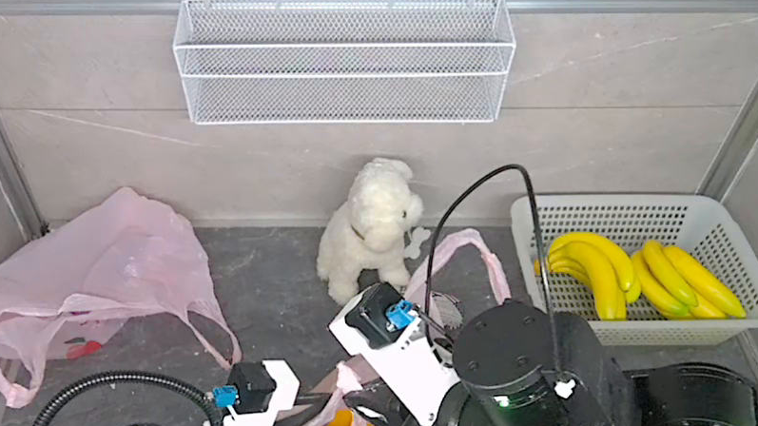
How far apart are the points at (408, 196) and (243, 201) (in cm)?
35.7
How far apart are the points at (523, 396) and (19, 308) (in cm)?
77.7
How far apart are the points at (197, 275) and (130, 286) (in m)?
0.10
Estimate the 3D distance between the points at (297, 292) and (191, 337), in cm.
20.6
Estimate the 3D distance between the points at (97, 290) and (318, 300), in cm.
34.1
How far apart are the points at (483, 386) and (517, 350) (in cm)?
2.6
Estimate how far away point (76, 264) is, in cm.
106.8
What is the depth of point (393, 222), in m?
0.99
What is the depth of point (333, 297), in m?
1.11
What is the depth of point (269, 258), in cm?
118.6
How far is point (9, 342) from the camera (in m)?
0.91
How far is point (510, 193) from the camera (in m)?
1.23
